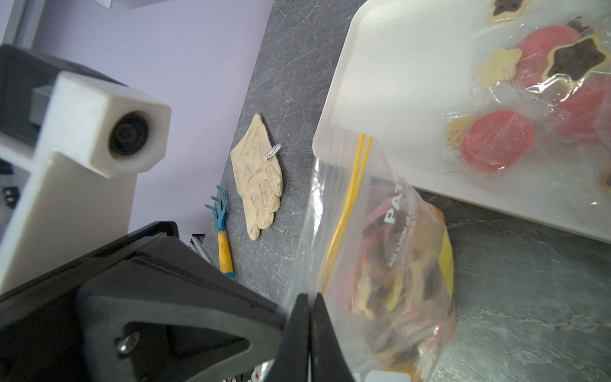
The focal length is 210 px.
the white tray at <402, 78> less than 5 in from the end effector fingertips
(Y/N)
N
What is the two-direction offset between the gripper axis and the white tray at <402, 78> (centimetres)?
Right 11.6 cm; up 8.0 cm
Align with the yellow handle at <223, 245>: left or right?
Left
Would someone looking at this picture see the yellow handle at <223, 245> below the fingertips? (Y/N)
N
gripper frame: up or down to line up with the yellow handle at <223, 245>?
Down
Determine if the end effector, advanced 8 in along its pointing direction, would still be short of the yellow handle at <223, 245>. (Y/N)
Y
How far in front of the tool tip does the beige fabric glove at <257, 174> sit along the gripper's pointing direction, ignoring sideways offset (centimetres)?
34.2 cm
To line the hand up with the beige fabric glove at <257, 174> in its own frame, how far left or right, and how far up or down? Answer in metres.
Left 0.104 m; down 0.089 m
